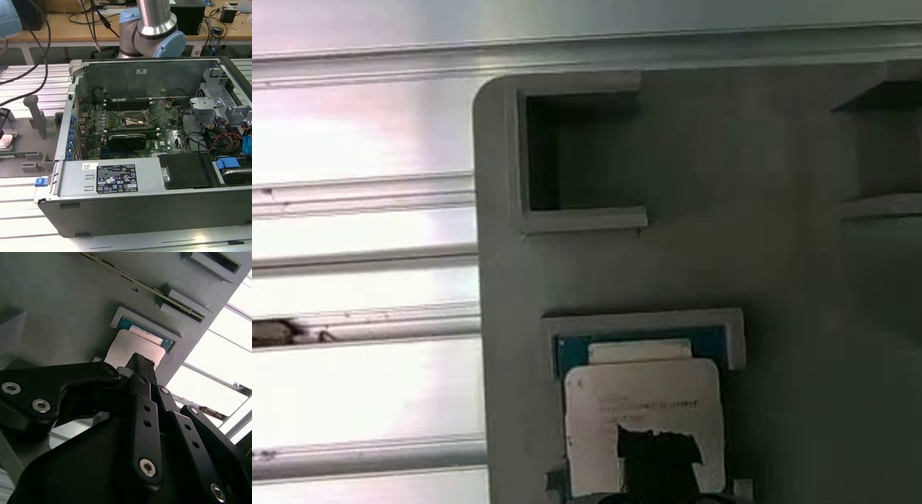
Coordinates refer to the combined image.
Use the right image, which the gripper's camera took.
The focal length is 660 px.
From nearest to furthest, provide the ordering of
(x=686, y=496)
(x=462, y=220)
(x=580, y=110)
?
(x=686, y=496)
(x=580, y=110)
(x=462, y=220)

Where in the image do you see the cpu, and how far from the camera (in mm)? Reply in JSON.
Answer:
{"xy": [636, 396], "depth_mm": 183}

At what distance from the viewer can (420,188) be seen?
20.3cm

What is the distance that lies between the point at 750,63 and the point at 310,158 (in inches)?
5.46

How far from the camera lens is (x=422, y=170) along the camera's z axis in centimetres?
20.2

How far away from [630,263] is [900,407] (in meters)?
0.09

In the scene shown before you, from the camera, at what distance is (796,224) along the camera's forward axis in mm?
195

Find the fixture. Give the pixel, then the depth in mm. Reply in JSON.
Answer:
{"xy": [836, 301], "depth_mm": 196}

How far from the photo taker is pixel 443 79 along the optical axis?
201 millimetres

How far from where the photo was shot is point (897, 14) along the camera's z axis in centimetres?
19.9

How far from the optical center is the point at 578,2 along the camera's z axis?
200 millimetres

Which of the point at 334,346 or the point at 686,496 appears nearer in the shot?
the point at 686,496

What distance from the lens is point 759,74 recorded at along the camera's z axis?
0.635 feet

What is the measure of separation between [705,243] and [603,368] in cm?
4.7

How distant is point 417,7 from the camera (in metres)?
0.20

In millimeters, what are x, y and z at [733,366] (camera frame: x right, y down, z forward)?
(41, 32, 185)

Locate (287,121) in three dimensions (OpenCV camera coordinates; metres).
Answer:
(-0.092, -0.040, 0.203)

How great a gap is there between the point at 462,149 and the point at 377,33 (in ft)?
0.15

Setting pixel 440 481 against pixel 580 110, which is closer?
pixel 580 110
